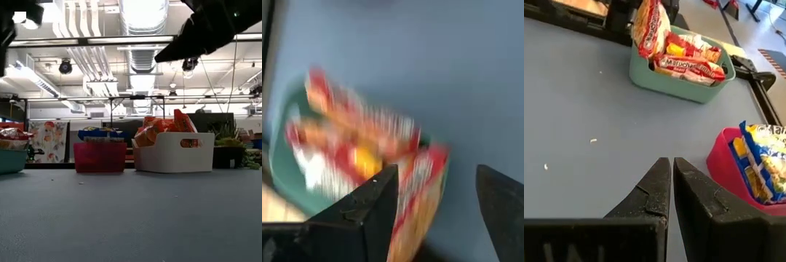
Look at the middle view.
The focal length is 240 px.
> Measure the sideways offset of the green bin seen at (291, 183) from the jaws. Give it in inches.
Left by 6.4 in
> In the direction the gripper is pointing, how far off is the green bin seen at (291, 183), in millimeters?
~150 mm
